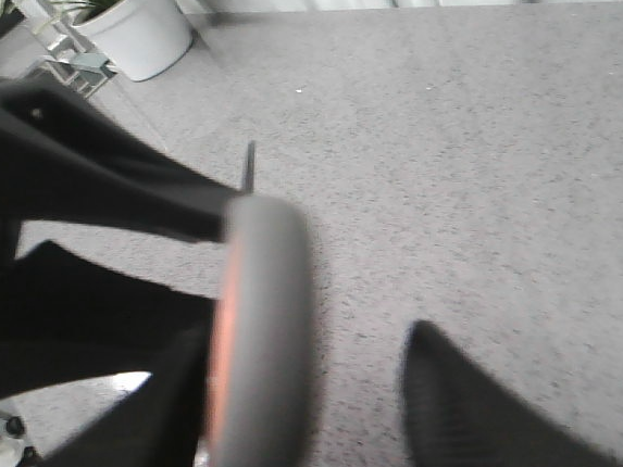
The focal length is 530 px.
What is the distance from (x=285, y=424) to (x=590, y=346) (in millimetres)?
292

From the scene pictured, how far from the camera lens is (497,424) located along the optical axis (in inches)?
3.42

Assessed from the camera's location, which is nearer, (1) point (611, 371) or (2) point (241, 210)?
(2) point (241, 210)

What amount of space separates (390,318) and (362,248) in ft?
0.25

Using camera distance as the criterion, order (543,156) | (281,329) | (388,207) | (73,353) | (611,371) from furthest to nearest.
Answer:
1. (388,207)
2. (543,156)
3. (611,371)
4. (73,353)
5. (281,329)

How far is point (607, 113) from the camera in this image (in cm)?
41.8

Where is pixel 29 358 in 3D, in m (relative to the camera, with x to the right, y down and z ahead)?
(-0.067, 0.030, 0.129)

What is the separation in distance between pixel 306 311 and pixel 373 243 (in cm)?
36.7

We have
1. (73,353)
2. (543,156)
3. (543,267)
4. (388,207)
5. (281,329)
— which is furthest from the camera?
(388,207)

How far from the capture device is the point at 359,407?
34.6cm

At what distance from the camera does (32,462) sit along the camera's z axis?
6.9cm

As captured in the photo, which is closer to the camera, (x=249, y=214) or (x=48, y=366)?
(x=249, y=214)

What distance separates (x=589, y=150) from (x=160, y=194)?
0.38 m

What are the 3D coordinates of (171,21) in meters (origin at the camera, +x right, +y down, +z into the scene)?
(-0.247, -0.374, 0.931)

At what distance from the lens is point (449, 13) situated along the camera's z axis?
0.63 metres

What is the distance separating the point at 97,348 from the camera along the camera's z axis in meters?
0.13

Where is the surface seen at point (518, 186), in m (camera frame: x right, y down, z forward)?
(0.158, -0.036, 0.410)

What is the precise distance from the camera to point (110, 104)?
0.96 meters

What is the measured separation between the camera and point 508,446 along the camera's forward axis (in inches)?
3.26

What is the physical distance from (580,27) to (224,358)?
55.0 cm

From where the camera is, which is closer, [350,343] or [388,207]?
[350,343]

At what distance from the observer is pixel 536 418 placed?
3.14 inches

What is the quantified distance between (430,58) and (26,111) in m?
0.53
